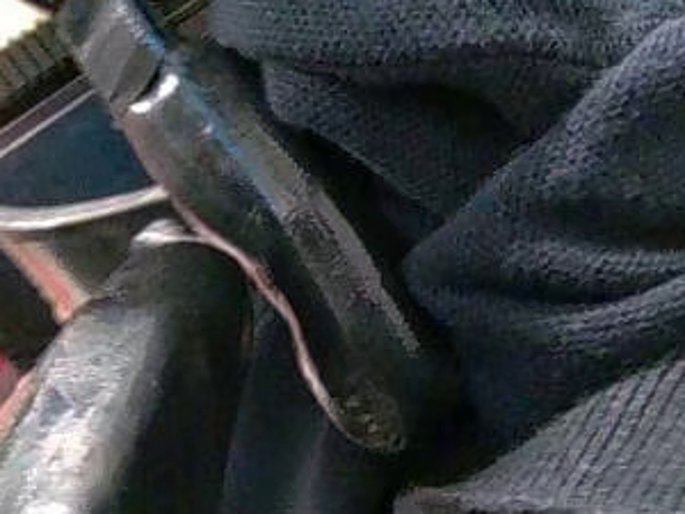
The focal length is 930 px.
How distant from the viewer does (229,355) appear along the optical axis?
81 mm

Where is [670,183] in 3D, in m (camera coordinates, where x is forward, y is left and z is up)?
(0.090, -0.033, 0.007)

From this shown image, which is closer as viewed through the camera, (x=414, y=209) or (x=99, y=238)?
(x=414, y=209)

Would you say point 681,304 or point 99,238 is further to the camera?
point 99,238

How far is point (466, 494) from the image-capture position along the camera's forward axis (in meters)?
0.092

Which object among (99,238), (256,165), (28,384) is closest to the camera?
(28,384)

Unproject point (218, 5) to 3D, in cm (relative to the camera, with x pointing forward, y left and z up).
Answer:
(9.8, 1.3, 2.6)

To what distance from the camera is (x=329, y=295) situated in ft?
0.309

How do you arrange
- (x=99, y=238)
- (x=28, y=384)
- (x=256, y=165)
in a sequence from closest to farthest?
(x=28, y=384)
(x=256, y=165)
(x=99, y=238)

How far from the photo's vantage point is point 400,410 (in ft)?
0.329

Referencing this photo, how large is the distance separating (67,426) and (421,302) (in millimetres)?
45

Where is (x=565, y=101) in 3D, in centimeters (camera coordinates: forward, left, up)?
(9.0, -2.2, 1.5)

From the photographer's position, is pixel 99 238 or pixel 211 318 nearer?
pixel 211 318

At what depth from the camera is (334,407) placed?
101mm

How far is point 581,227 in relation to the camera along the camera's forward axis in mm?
90

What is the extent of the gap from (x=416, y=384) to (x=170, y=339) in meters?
0.035

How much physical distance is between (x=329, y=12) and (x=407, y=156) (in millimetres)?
16

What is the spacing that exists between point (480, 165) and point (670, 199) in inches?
0.77

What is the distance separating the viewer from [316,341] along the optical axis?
98 millimetres

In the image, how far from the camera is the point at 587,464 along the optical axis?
0.274 ft

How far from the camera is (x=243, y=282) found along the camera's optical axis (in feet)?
0.300

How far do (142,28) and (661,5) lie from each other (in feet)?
0.181

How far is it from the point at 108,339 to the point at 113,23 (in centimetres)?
4.8
